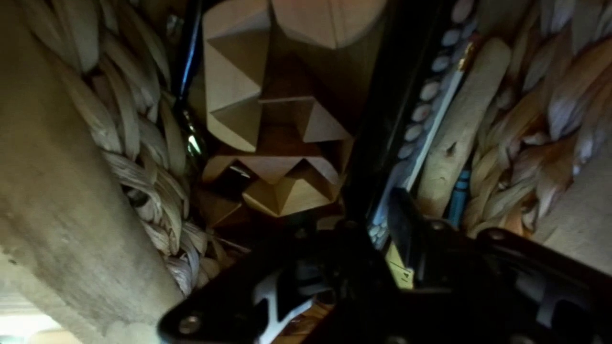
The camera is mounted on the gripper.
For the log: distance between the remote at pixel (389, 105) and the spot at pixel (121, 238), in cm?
11.4 cm
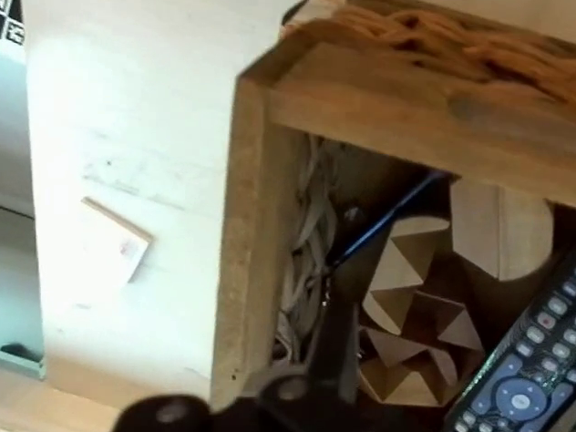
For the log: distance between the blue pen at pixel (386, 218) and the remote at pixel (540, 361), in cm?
10.1 cm
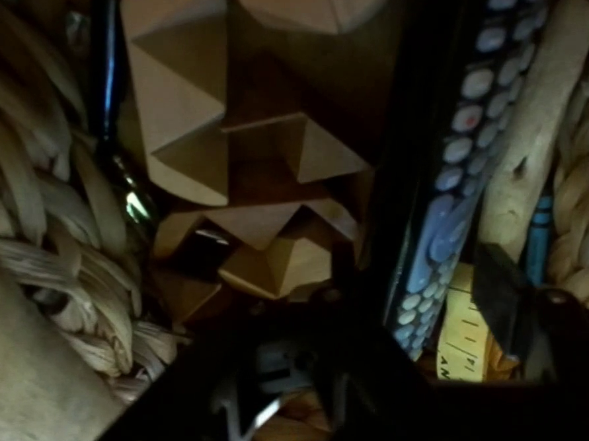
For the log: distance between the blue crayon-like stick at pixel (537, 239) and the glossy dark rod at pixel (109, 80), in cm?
17.5 cm
